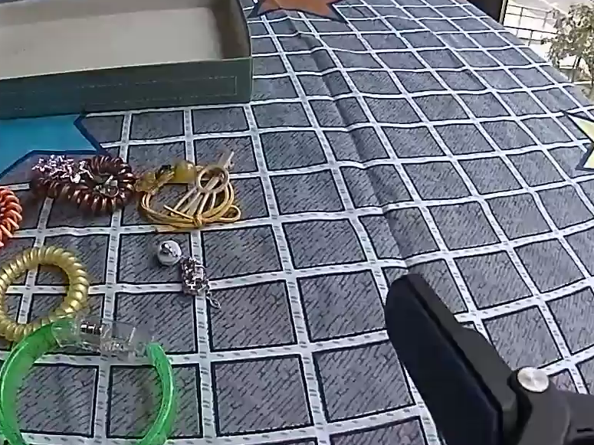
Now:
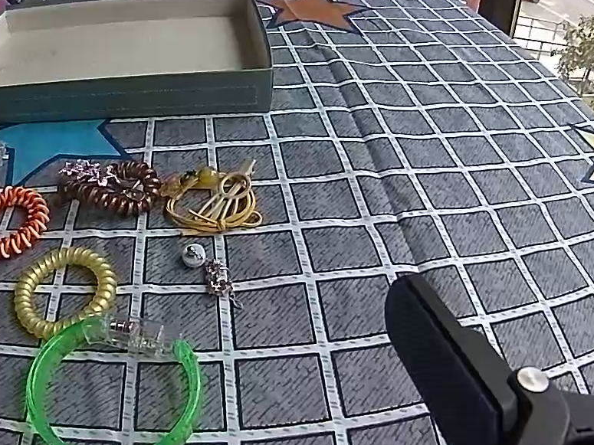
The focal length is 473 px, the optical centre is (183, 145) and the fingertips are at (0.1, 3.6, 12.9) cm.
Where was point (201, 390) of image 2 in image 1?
[175, 395]
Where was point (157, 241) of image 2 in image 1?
[132, 238]
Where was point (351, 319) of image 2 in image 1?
[334, 318]
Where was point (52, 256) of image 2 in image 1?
[24, 255]
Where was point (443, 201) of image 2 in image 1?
[431, 192]
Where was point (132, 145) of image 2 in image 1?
[108, 140]
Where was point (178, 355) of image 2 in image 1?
[152, 358]
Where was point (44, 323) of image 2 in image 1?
[15, 325]
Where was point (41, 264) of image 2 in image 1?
[12, 264]
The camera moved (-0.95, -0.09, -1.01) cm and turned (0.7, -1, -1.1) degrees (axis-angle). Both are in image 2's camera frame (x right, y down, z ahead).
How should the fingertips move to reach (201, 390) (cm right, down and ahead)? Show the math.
In image 1: (175, 395)
Lens distortion: too large to triangulate
Depth ~ 17.2 cm
Right of the camera ~ 0.7 cm
Down from the camera ~ 9.9 cm
Offset = (right, down, depth) - fingertips = (0.7, 9.9, 17.2) - (0.1, 3.6, 12.9) = (0.6, 6.3, 4.3) cm
If I closed now, would that point be between the fingertips? no
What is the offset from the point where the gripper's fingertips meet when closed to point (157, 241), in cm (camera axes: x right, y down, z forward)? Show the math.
In image 1: (132, 238)
Lens distortion: small
Corrected for the turn = (132, 238) rotated by (-0.7, 1, 1.1) degrees = (138, 243)
Shift in x = 138 - 157 = -19 px
Pixels from centre = 138 - 183 = -45 px
Depth = (focal length * move right - pixels from centre * move ahead) / shift = (473 * (-0.95) - (-45) * (-1.01)) / (-19) = (-449.35 - 45.45) / (-19) = -494.8 / (-19) = 26.0 cm
Right of the camera = (x - centre x) * depth / focal length = (157 - 183) * 26.0 / 473 = -1.4 cm
Down from the camera = (y - centre y) * depth / focal length = (241 - 145) * 26.0 / 473 = 5.3 cm
Offset = (right, down, depth) - fingertips = (-1.4, 5.3, 26.0) - (0.1, 3.6, 12.9) = (-1.5, 1.7, 13.1) cm
If I closed now, would that point be between the fingertips? no
